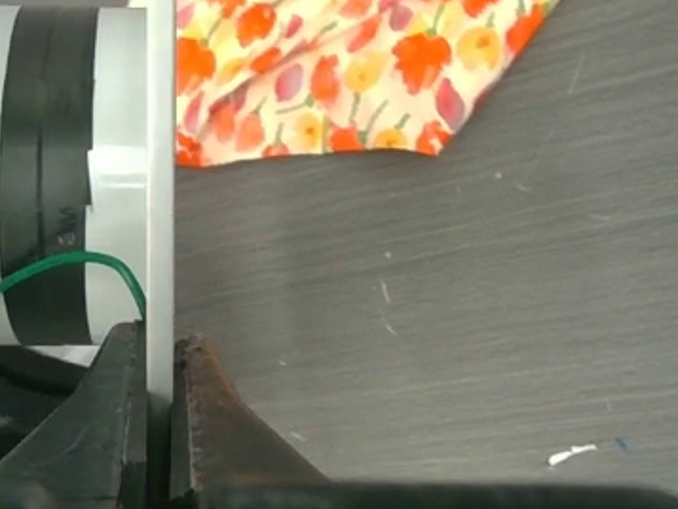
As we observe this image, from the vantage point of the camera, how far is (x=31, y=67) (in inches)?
6.14

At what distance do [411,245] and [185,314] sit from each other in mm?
171

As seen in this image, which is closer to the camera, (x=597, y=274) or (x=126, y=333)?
(x=126, y=333)

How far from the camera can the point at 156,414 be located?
0.103m

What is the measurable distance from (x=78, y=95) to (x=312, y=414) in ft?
1.432

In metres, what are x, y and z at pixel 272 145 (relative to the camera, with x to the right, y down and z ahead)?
(-0.051, -0.080, 0.602)

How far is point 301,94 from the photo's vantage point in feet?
1.975

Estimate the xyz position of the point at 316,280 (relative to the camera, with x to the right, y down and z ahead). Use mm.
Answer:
(-19, 18, 584)

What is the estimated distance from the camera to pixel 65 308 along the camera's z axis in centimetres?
16.1

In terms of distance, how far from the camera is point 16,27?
16.1cm

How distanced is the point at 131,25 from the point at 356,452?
43.7 centimetres

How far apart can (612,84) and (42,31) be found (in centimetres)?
46.8

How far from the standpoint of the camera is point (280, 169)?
1.987ft

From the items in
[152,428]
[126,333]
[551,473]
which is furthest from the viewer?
[551,473]

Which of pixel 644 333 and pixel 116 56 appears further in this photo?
pixel 644 333

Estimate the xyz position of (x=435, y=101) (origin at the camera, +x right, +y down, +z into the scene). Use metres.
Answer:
(0.060, -0.100, 0.559)

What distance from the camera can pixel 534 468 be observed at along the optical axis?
530mm

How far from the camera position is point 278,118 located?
603 mm

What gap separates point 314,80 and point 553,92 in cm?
16.0

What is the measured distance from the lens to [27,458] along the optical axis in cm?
8.3

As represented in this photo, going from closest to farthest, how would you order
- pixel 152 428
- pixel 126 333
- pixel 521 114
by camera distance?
pixel 152 428, pixel 126 333, pixel 521 114

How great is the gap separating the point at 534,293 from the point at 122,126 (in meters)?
0.430

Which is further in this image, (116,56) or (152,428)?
(116,56)
